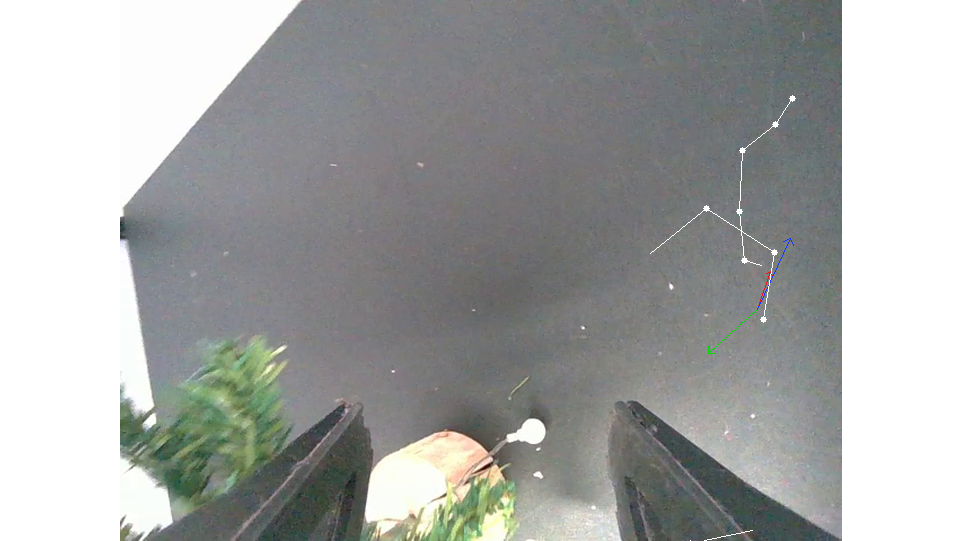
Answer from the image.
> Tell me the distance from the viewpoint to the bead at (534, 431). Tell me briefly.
Around 11.8 inches.
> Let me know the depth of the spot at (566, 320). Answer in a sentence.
The camera is 11.3 inches from the spot at (566, 320).
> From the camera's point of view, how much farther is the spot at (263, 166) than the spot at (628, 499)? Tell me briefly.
Around 15.4 inches deeper.
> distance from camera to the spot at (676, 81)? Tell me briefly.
9.7 inches or so.
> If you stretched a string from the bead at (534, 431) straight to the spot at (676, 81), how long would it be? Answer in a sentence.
I'd say 9.2 inches.
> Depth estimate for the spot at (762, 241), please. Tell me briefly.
Roughly 8.9 inches.
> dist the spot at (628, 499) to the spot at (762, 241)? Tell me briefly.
Close to 7.7 inches.
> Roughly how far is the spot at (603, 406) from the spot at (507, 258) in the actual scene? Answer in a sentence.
My estimate is 4.5 inches.
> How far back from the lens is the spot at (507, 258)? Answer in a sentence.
It's roughly 12.2 inches from the lens.
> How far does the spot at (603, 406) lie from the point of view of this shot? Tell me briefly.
10.8 inches from the camera.
